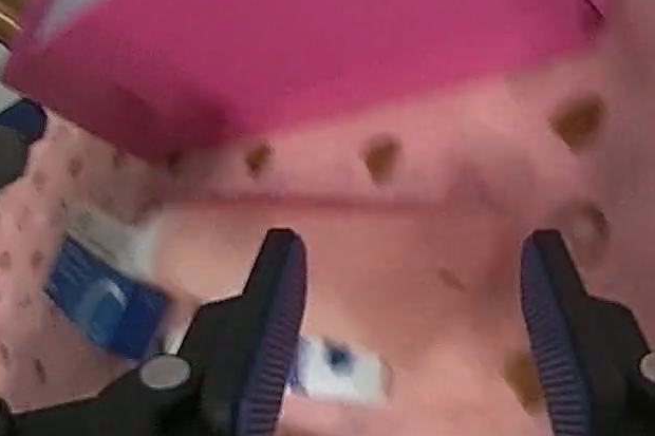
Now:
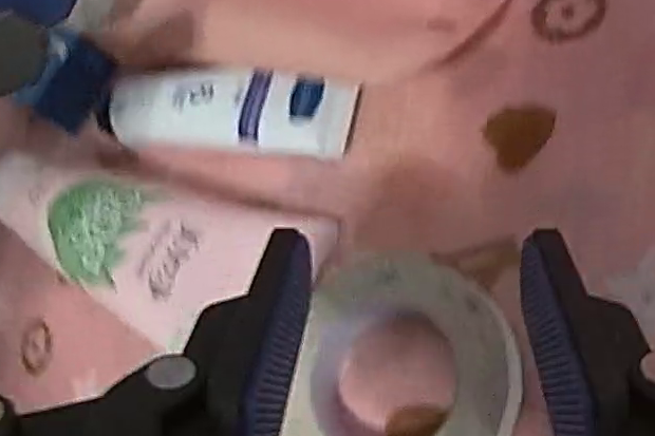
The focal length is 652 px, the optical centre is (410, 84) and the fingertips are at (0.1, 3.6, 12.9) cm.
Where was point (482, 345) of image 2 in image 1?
out of view
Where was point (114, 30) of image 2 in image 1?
[165, 273]
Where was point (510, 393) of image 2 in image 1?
out of view
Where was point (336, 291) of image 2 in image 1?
out of view
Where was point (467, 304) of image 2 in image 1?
out of view
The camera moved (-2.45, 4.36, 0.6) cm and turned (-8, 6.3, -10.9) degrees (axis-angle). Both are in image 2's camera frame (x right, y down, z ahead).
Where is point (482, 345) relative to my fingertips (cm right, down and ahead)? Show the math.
Match in image 1: out of view, so can't triangulate
Depth ≈ 12.7 cm
Right of the camera ≈ 1.5 cm
Down from the camera ≈ 5.4 cm
From the fingertips = (right, down, depth) - fingertips = (1.5, 5.4, 12.7) - (0.1, 3.6, 12.9) = (1.4, 1.8, -0.2) cm
If I closed now, would that point be between the fingertips? maybe
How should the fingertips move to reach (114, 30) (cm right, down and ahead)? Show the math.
Match in image 1: (165, 273)
Lens distortion: too large to triangulate
Depth ≈ 22.9 cm
Right of the camera ≈ -11.3 cm
Down from the camera ≈ -2.1 cm
From the fingertips = (right, down, depth) - fingertips = (-11.3, -2.1, 22.9) - (0.1, 3.6, 12.9) = (-11.4, -5.7, 10.0) cm
If I closed now, would that point be between the fingertips? no
